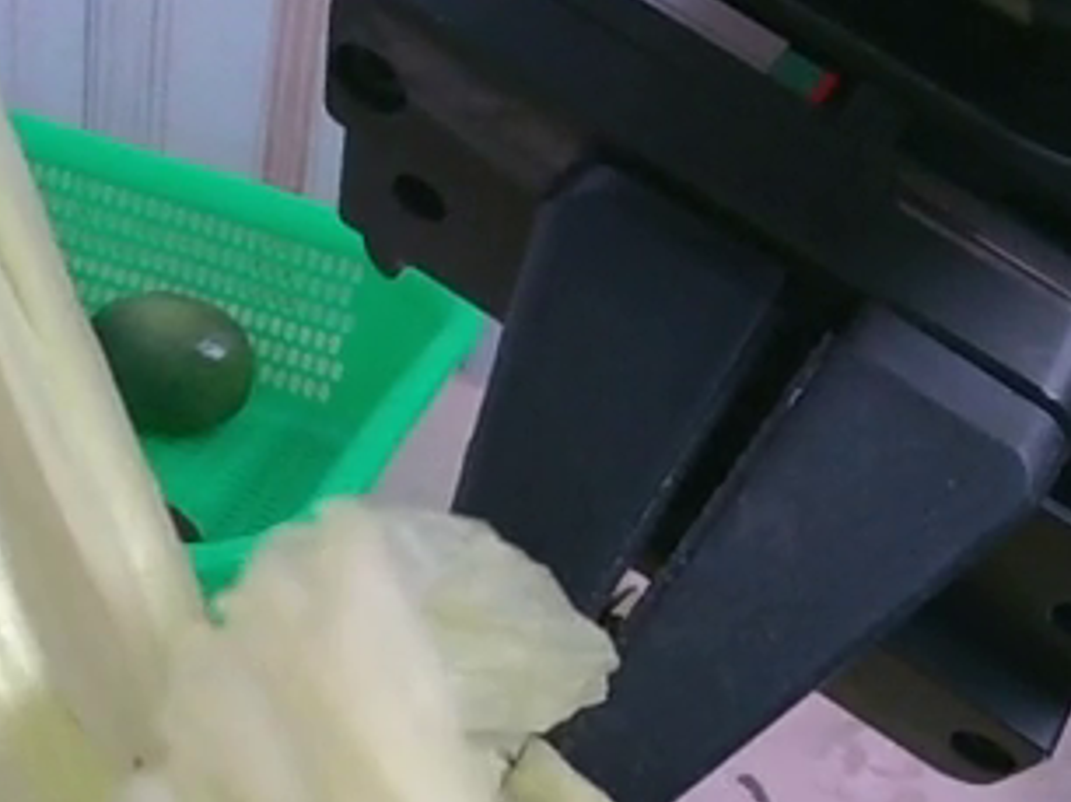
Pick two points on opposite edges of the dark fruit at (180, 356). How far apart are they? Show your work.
Physical span ≈ 6.2 cm
Opposite edges: (156, 296), (209, 429)
Apparent span = sqrt((209 - 156)^2 + (429 - 296)^2) = 143 px
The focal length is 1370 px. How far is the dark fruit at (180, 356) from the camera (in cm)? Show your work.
Depth = focal length * physical span / apparent span = 1370 * 6.2 / 143 = 59.4 cm
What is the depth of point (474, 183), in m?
0.125
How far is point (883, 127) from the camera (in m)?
0.114
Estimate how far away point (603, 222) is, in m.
0.109
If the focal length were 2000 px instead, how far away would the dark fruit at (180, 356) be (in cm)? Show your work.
Depth = focal length * physical span / apparent span = 2000 * 6.2 / 143 = 86.7 cm
